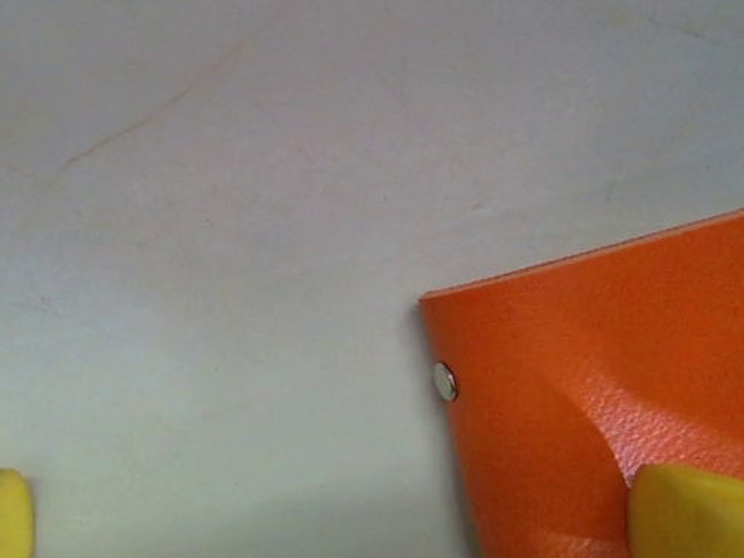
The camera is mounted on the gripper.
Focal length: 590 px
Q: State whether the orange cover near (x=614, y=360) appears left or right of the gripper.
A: Right
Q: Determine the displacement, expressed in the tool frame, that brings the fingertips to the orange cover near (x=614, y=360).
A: Right: 1.8 inches, up: 0.8 inches and forward: 0.3 inches
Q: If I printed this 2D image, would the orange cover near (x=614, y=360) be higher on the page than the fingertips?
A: Yes
